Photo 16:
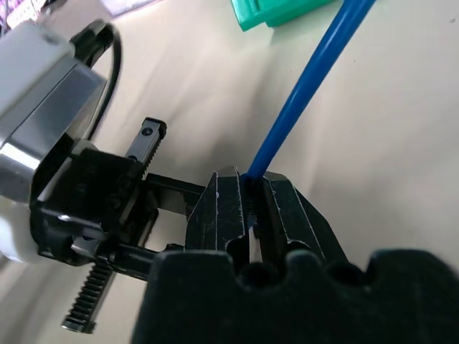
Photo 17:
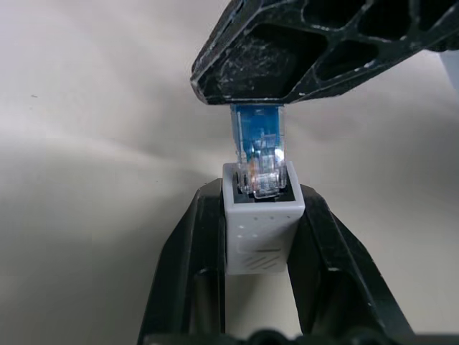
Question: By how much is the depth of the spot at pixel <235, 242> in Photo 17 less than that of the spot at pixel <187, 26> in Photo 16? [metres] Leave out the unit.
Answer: 0.206

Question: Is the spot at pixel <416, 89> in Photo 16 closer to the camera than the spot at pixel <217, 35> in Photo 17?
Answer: no

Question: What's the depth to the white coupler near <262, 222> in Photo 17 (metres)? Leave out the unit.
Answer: 0.072

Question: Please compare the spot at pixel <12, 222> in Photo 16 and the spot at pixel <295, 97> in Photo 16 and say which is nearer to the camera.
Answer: spot at pixel <295, 97> in Photo 16

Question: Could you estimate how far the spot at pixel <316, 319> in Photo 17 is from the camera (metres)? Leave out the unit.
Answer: 0.066

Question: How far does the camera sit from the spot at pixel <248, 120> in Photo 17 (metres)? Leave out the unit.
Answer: 0.069

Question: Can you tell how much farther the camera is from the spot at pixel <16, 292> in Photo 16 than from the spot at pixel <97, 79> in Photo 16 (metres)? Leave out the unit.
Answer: 0.147

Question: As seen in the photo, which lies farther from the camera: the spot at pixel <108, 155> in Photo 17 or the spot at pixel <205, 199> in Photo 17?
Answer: spot at pixel <108, 155> in Photo 17

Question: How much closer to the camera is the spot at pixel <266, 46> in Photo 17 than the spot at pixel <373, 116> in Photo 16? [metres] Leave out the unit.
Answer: 0.085

